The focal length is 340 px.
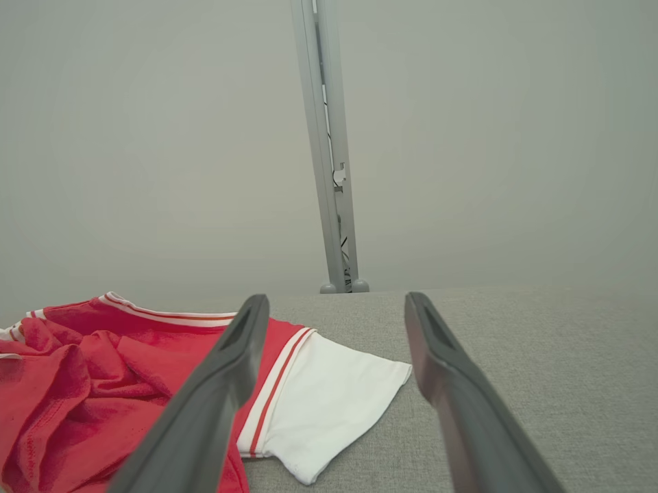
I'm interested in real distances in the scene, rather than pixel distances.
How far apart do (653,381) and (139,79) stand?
0.837 meters

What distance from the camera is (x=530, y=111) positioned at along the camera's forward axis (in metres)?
0.599

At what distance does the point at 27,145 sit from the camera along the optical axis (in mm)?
713

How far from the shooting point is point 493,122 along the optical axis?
612 mm

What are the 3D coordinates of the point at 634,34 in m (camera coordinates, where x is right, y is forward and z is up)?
(0.489, 0.537, 0.341)

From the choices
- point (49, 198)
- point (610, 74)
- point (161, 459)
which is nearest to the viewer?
point (161, 459)

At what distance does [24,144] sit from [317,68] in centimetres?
63.1

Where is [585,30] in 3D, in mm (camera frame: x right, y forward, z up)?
(411, 547, 347)

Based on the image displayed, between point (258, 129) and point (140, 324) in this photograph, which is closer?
point (140, 324)

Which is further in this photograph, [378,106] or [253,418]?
[378,106]

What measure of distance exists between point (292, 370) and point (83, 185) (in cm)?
70.4

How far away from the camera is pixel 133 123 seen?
0.677 metres

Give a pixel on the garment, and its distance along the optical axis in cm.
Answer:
(100,370), 27.3 cm

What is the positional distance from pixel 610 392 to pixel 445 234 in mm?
476

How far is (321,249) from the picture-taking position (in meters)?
0.729

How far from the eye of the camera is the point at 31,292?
847mm

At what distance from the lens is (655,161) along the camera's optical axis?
1.948 ft

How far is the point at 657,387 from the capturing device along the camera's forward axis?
0.240m
